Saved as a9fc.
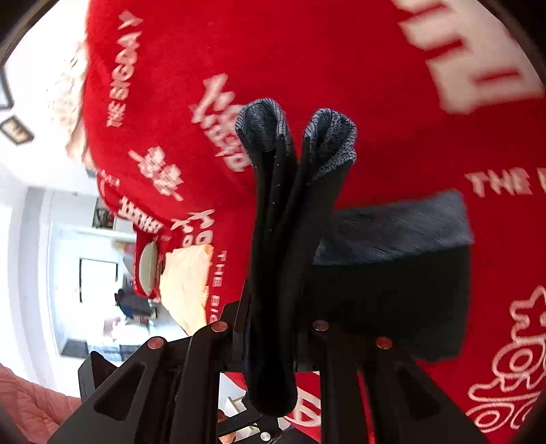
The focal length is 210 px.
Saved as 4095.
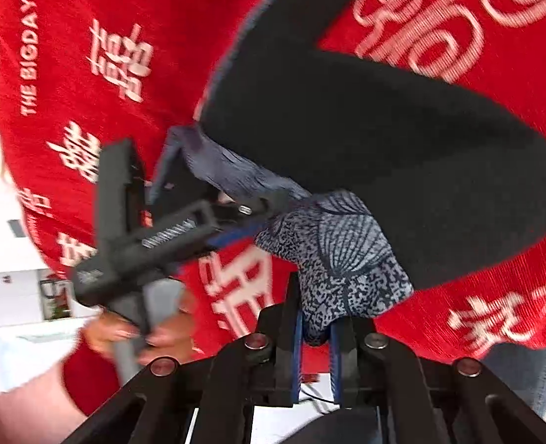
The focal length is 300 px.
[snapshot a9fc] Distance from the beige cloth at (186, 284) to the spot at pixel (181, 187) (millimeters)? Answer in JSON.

{"result_mm": 382}

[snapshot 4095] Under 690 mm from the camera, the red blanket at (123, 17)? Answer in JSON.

{"result": true}

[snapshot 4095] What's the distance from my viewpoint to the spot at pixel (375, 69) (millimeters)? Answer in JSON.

{"result_mm": 182}

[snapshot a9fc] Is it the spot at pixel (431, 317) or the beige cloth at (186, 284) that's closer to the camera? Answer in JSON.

{"result": "spot at pixel (431, 317)"}

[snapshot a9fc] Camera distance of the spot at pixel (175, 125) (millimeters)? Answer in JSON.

{"result_mm": 337}

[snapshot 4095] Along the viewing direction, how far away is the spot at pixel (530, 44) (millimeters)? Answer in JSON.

{"result_mm": 102}

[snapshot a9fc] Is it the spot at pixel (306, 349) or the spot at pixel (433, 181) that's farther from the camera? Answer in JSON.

{"result": "spot at pixel (433, 181)"}

